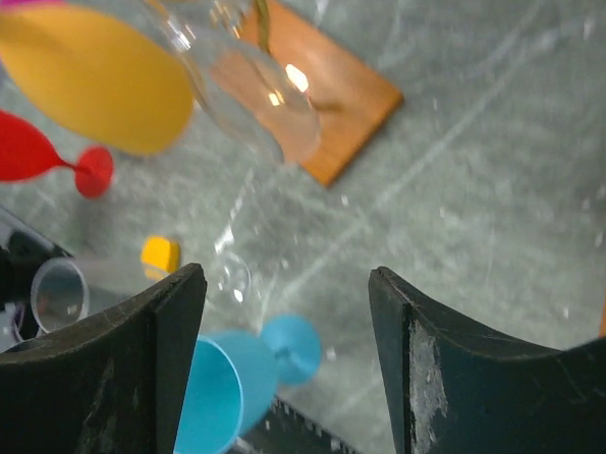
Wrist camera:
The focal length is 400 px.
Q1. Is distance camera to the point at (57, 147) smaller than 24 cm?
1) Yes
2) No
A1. 2) No

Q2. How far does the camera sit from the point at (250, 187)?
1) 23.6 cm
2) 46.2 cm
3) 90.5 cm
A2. 2) 46.2 cm

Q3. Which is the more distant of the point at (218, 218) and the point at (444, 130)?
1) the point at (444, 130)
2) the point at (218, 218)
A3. 2) the point at (218, 218)

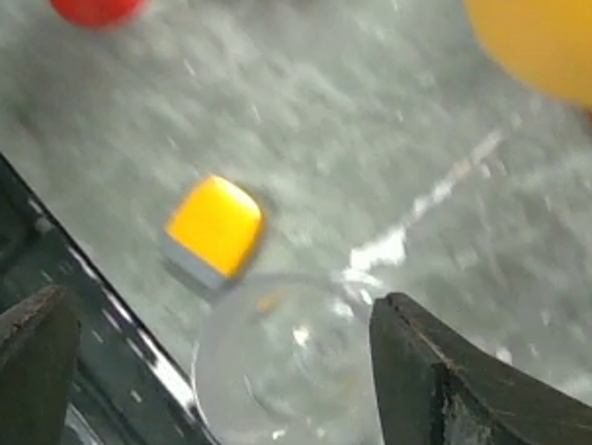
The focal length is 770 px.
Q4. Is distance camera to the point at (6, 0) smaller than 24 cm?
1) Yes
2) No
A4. 2) No

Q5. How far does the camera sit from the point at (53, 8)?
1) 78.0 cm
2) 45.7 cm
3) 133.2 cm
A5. 2) 45.7 cm

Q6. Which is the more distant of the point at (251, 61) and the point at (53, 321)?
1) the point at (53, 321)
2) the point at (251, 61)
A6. 2) the point at (251, 61)

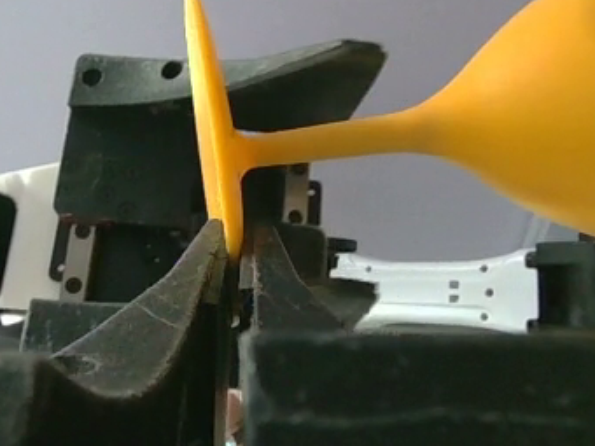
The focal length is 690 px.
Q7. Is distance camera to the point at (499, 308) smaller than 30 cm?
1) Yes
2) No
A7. 2) No

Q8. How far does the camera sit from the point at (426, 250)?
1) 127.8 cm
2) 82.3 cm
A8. 2) 82.3 cm

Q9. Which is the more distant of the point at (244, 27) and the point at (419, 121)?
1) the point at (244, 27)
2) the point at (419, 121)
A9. 1) the point at (244, 27)

